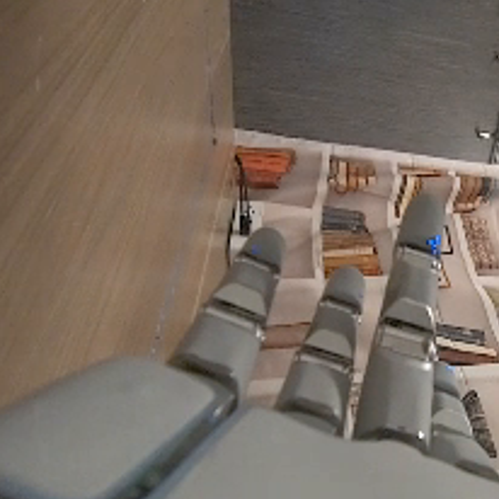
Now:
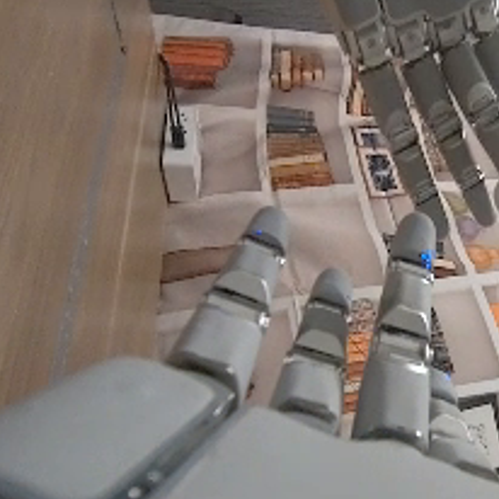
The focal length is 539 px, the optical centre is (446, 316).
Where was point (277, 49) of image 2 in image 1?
[335, 159]
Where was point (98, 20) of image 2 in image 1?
[201, 113]
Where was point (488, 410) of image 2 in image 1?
out of view
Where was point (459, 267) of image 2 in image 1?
out of view
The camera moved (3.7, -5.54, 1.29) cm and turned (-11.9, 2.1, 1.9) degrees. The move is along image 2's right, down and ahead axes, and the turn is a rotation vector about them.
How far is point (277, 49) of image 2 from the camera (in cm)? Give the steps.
Same point in image 1: (335, 159)
Lens distortion: small, but non-square pixels can throw off triangulation
Estimated depth ~ 110.0 cm
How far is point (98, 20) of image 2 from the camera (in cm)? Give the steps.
Same point in image 1: (201, 113)
Lens distortion: small, but non-square pixels can throw off triangulation
Estimated depth ~ 54.9 cm
